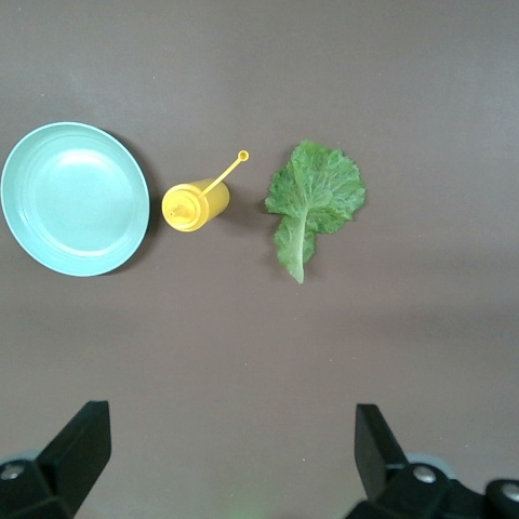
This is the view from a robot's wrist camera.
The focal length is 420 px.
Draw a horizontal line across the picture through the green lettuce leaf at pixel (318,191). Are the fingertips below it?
Yes.
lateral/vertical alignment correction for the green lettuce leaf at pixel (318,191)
Right by 81 millimeters, up by 104 millimeters.
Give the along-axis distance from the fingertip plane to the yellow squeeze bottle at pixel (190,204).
247 millimeters.
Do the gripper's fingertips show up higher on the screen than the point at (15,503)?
Yes.
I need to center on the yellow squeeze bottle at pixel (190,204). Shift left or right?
Left.
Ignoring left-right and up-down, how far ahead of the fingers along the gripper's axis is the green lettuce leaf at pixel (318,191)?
370 millimeters.
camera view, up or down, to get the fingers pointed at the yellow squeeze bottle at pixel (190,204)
Up.
